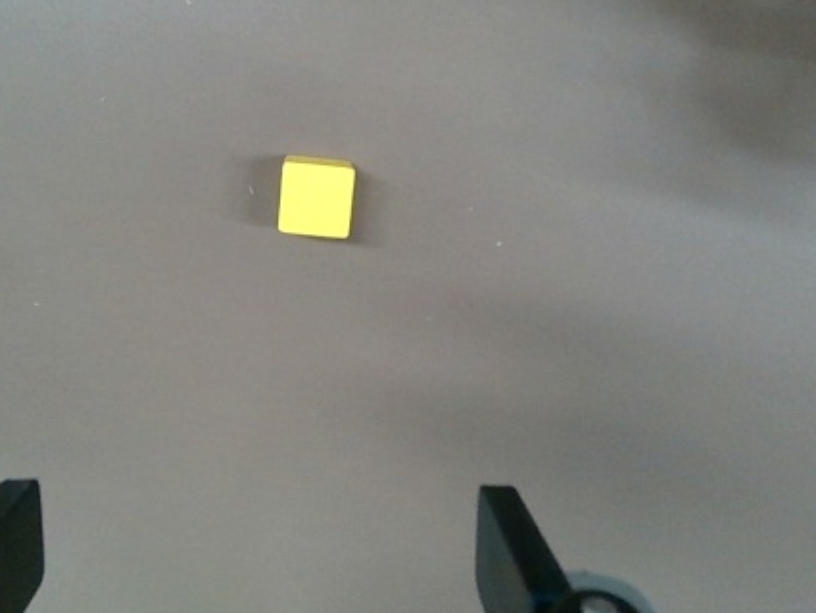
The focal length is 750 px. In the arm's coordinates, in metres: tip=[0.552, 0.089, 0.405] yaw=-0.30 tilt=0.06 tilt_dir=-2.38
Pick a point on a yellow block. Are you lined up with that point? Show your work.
Yellow block: pixel (317, 187)
Where the gripper would land: (311, 227)
Error right in the image ≈ 0.005 m
Error up in the image ≈ 0.029 m
Image right, in the arm's axes = (cos(yaw), sin(yaw)) = (cos(-0.30), sin(-0.30)) = (0.955, -0.296)
Image up, in the arm's axes = (-sin(yaw), cos(yaw)) = (0.296, 0.955)
Move = error right · image right + error up · image up = 0.005 · (0.955, -0.296) + 0.029 · (0.296, 0.955) = (0.013, 0.026) m
Goal = tip + move = (0.552, 0.089) + (0.013, 0.026) = (0.565, 0.115) m
Distance to move = √(0.013² + 0.026²) = 0.029 m
Lined up (within 0.02 m)? 0.029 ≥ 0.02, so no
